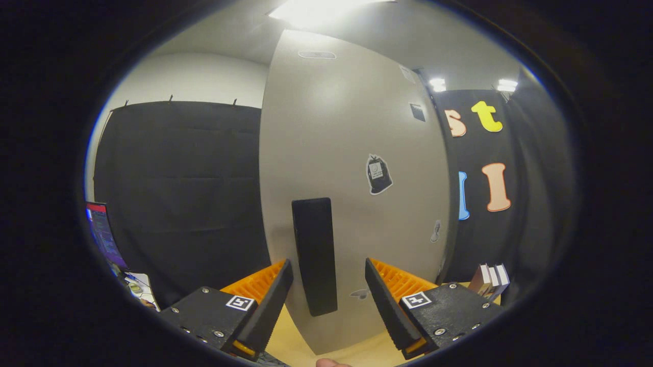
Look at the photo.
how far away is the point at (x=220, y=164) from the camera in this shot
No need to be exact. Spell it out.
Ninety centimetres.
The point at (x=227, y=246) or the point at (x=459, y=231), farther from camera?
The point at (x=227, y=246).
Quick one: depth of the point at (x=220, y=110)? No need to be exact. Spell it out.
Ninety-one centimetres.
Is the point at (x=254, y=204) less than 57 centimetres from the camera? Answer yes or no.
No.
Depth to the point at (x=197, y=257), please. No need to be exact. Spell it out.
Seventy centimetres.
